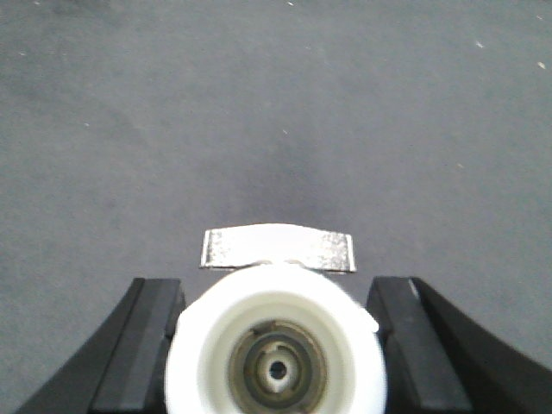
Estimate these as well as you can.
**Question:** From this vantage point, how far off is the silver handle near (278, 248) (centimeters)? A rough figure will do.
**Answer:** 13 cm.

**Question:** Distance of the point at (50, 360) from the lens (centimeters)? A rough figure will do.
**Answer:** 42 cm.

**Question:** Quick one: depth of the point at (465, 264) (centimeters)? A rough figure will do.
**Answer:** 49 cm.

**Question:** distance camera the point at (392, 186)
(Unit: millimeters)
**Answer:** 547 mm.

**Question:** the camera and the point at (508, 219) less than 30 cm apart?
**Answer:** Nope.

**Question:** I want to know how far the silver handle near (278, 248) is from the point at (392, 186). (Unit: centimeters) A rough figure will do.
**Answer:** 44 cm.

